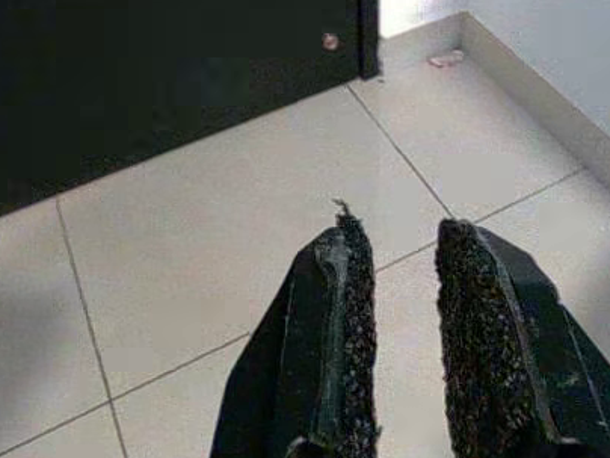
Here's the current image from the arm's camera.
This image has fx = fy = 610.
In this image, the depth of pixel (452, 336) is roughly 9.9 cm.
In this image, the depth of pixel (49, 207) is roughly 112.4 cm.
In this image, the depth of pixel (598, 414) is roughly 6.7 cm.
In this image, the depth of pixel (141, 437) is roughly 89.4 cm.
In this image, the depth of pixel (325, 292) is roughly 8.5 cm.
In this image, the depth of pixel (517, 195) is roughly 104.7 cm.
